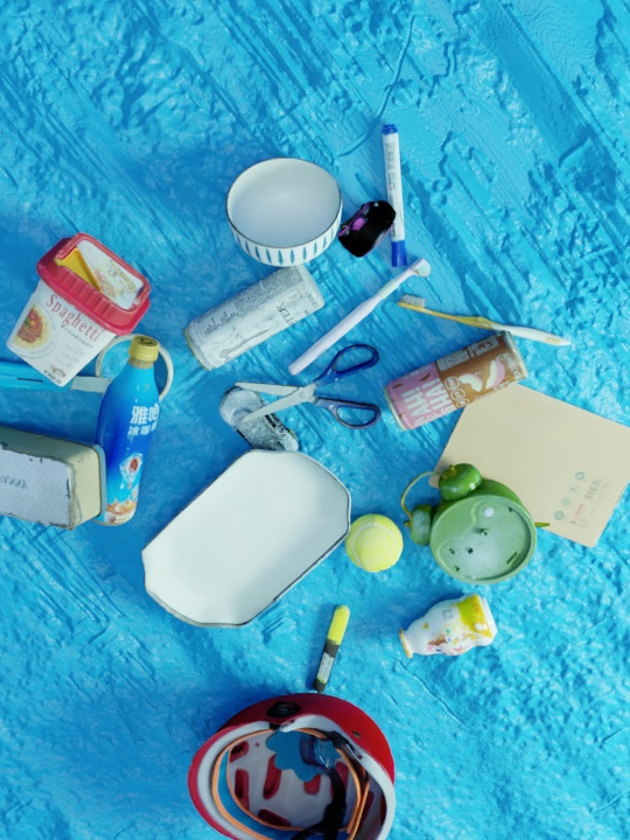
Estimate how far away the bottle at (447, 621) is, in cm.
124.3
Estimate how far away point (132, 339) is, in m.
1.181
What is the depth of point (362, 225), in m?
1.085
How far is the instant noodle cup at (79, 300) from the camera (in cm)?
112.6
